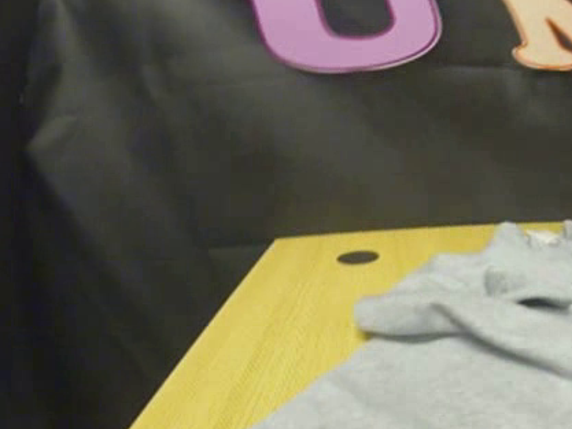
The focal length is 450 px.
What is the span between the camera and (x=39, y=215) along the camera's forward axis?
71.1 centimetres

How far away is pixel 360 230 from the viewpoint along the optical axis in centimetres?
78.5

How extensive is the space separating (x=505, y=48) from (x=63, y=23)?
0.787m

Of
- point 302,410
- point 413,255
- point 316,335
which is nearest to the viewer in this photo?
point 302,410

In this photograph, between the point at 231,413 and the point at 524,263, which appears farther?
the point at 524,263

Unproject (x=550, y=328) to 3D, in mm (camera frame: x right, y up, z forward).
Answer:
(215, -94, 297)

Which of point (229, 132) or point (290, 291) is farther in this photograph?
point (229, 132)

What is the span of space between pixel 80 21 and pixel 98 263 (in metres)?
0.548

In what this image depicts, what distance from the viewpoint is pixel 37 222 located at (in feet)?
2.325

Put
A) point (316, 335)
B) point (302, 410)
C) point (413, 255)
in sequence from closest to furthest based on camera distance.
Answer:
point (302, 410) → point (316, 335) → point (413, 255)

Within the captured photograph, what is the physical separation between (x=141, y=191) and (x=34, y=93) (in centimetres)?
31.8

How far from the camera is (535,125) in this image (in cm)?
66.7

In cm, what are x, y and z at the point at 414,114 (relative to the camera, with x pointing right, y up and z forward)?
(21.2, 20.0, 70.6)

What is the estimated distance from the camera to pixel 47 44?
700mm

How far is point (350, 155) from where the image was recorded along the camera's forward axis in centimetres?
74.8

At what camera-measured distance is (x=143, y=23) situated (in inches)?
28.45

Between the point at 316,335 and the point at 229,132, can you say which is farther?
the point at 229,132

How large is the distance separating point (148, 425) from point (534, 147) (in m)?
0.741

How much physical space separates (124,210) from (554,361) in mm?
733

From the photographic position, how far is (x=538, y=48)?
61.9 centimetres

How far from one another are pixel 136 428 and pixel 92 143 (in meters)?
0.622

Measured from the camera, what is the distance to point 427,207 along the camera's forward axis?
0.745 meters

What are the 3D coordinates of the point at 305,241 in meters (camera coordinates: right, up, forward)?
(0.034, -0.054, 0.766)
